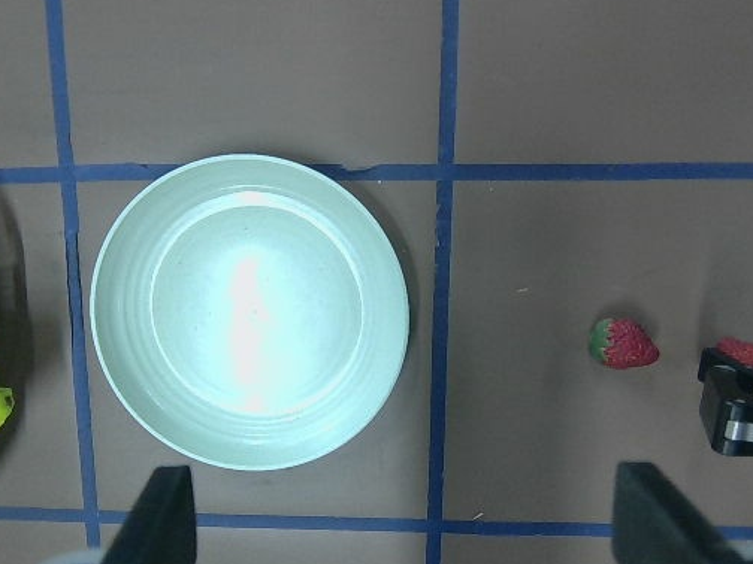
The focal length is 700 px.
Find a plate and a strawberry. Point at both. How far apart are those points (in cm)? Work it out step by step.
Plate: pixel (248, 312), depth ≈ 44.3 cm
Strawberry: pixel (620, 345), depth ≈ 41.4 cm
Gap across the image ≈ 22.5 cm
Depth gap = 44.3 - 41.4 = 2.9 cm
Total distance = sqrt(gap across the image^2 + depth gap^2) = sqrt(22.5^2 + 2.9^2) = 22.7 cm
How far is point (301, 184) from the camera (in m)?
0.417
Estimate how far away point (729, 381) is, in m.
0.359
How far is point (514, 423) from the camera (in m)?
0.453
